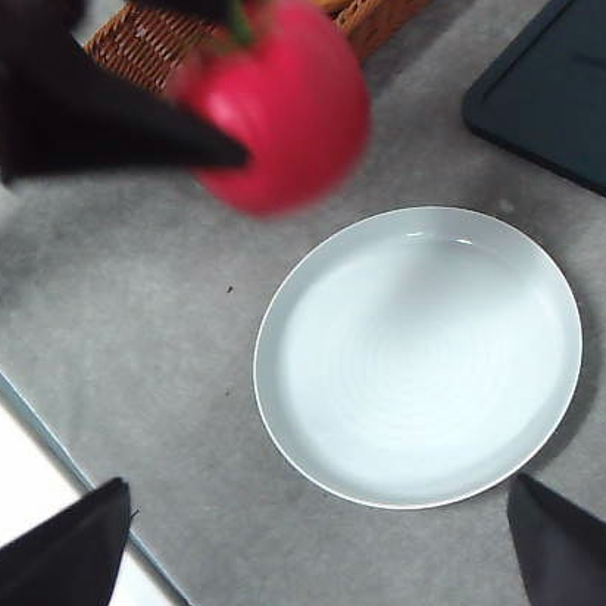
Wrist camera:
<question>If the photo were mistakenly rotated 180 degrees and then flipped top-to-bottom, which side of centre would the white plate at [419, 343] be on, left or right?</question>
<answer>left</answer>
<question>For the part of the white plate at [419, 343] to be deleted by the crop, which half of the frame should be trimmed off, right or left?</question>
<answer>right</answer>
